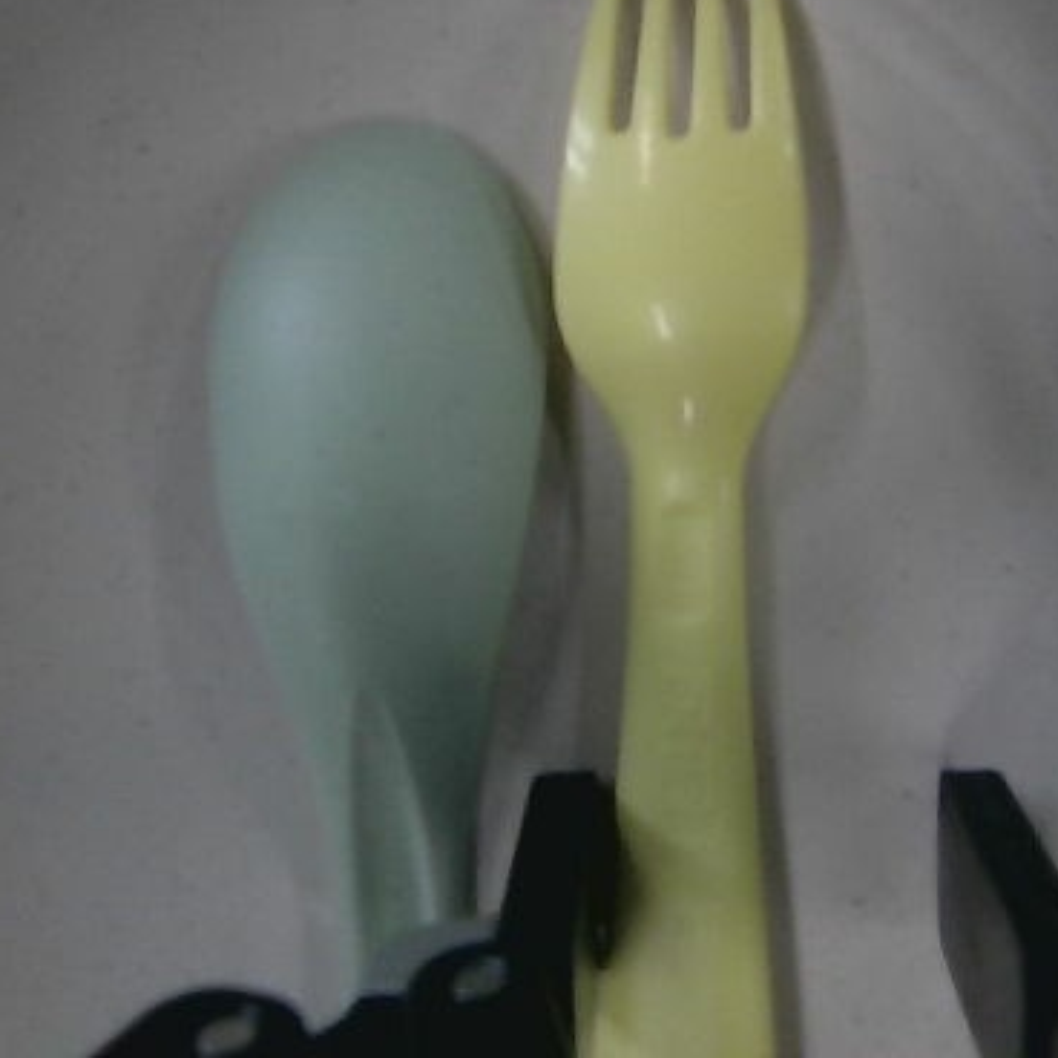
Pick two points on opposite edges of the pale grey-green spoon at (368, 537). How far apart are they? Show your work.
Real span ≈ 3.3 cm
Opposite edges: (225, 537), (524, 537)
Apparent span = 524 - 225 = 299 px
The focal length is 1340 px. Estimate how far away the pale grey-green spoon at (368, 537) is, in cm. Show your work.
Depth = focal length · real span / apparent span = 1340 · 3.3 / 299 = 14.8 cm
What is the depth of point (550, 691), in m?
0.154
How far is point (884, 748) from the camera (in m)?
0.155
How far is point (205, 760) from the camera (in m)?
0.154
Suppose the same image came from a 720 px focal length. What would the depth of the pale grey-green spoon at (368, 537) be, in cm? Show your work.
Depth = focal length · real span / apparent span = 720 · 3.3 / 299 = 7.9 cm
